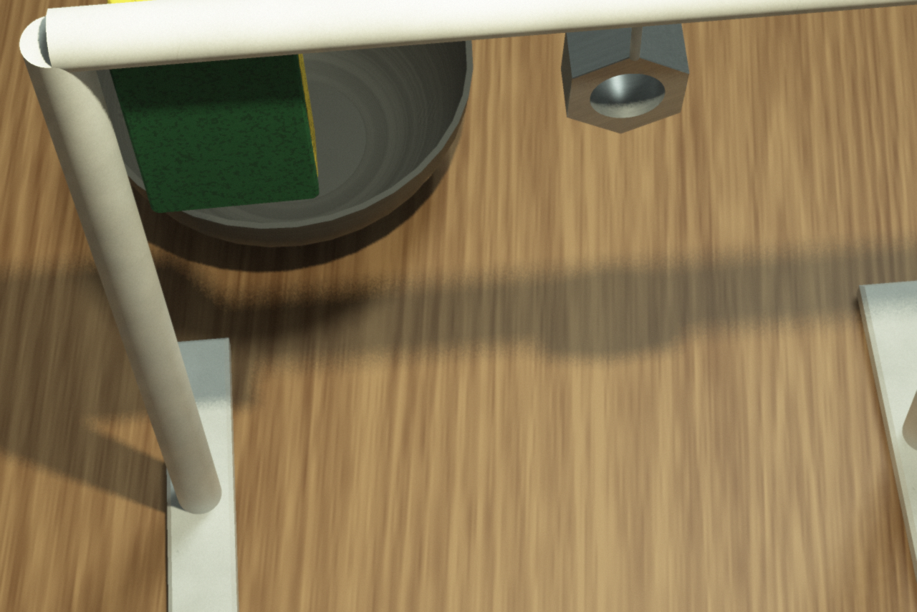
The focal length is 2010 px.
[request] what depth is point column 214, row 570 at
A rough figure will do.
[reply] That's 89 centimetres.
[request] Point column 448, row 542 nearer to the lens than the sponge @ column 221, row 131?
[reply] No
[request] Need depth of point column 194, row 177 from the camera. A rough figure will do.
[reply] 68 centimetres.
